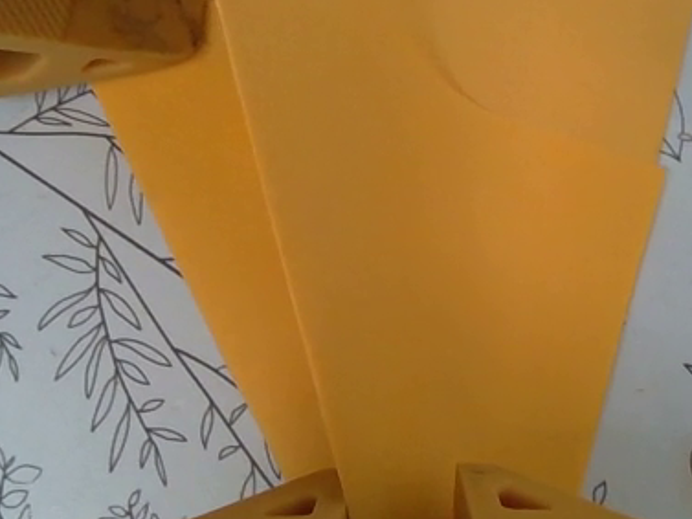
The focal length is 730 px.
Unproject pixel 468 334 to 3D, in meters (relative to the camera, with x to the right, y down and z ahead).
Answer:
(0.017, 0.010, 0.098)

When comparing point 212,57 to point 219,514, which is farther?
point 212,57

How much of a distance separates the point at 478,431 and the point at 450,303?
1.7 cm

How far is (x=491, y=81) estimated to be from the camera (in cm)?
10.7

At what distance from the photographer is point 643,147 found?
0.341 ft

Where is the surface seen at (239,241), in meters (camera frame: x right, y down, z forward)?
(-0.016, -0.003, 0.110)

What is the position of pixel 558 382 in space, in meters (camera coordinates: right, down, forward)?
(0.030, 0.017, 0.099)

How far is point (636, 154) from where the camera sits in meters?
0.104

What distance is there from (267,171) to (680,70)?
0.065 metres

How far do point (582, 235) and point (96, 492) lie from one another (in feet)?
0.261

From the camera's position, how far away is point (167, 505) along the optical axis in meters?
0.106

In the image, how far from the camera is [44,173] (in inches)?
4.71

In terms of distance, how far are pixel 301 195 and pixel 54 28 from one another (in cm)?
4.1

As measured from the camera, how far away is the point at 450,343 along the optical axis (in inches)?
3.84

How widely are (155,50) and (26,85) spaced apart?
0.020m

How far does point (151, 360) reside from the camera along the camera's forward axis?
0.363 feet

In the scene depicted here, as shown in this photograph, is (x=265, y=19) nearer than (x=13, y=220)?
Yes

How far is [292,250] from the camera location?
0.305 ft

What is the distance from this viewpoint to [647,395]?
9.8cm

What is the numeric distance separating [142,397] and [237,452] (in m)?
0.017

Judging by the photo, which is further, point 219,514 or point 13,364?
point 13,364
